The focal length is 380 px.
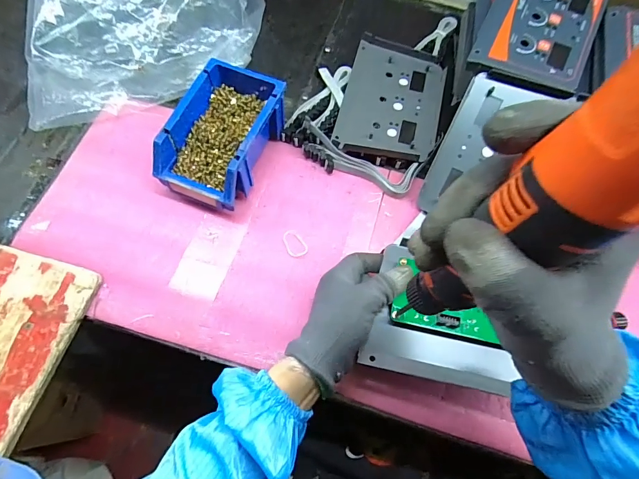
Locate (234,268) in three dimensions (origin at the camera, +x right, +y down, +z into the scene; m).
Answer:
(-0.097, 0.033, 0.433)

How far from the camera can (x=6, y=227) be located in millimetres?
447

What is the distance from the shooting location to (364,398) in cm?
38.9

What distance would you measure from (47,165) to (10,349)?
0.229 meters

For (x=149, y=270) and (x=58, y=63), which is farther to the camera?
(x=58, y=63)

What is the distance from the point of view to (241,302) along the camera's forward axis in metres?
0.418

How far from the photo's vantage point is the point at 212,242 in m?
0.445

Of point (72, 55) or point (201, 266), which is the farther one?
point (72, 55)

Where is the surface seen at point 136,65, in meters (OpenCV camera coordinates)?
(-0.261, -0.249, 0.543)

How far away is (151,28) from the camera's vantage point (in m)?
0.533

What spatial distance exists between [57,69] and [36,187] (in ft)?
0.615

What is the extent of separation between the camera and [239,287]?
424mm

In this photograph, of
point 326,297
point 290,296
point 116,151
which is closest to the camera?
point 326,297

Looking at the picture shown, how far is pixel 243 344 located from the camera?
15.98 inches

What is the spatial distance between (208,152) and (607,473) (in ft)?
1.447

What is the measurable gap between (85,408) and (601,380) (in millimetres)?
808

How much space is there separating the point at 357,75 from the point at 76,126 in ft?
1.258

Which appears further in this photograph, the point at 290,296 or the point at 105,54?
the point at 105,54

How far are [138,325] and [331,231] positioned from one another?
235 mm

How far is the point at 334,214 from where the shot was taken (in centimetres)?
46.3

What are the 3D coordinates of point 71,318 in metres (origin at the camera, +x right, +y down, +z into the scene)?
(-0.258, 0.082, 0.395)

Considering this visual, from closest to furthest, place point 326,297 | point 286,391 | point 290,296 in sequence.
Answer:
1. point 286,391
2. point 326,297
3. point 290,296

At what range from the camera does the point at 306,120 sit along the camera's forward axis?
0.482m
